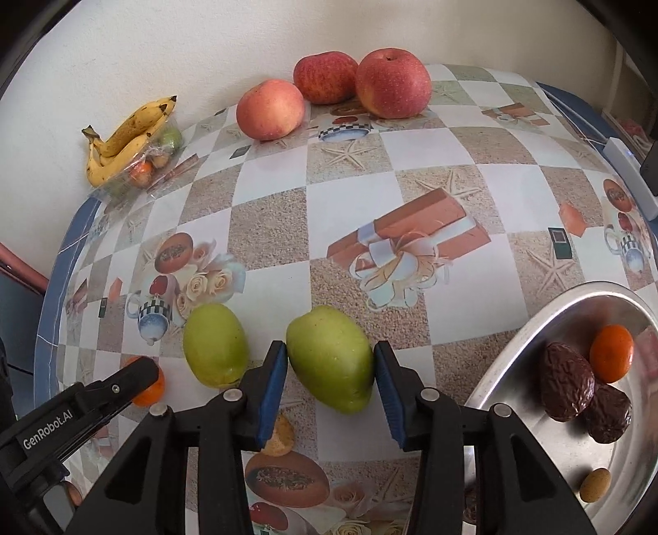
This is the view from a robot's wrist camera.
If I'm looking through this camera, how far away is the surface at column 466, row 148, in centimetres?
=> 16.5
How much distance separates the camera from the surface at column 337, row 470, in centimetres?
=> 11.1
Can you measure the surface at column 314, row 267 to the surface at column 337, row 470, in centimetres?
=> 12.3
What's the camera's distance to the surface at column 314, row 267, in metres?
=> 0.160
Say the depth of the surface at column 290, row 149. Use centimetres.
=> 21.3
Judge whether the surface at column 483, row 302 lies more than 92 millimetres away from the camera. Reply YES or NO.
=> YES.
